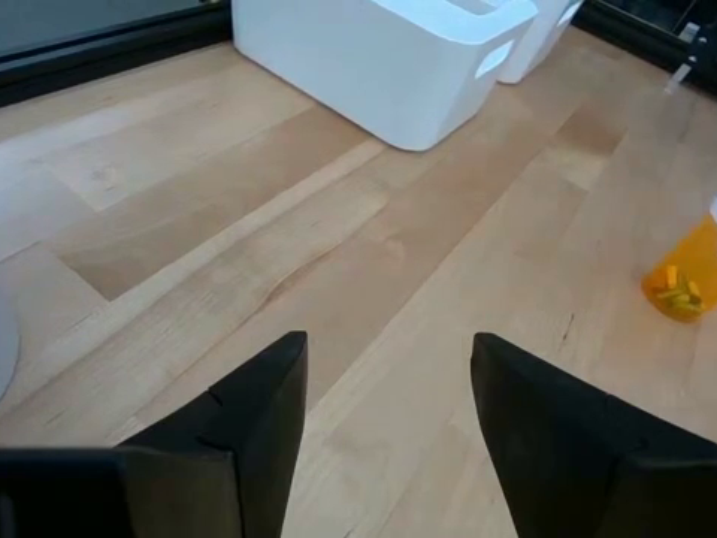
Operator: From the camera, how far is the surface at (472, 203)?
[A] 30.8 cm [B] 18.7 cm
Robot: A
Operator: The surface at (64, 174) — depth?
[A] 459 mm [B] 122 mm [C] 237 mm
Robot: C
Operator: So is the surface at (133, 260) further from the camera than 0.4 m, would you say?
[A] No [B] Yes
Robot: A
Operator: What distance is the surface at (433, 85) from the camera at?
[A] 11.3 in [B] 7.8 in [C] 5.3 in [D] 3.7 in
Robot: A
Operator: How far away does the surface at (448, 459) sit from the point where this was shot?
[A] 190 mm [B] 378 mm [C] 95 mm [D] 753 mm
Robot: A
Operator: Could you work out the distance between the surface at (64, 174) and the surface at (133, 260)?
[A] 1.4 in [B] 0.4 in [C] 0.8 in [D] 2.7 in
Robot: D
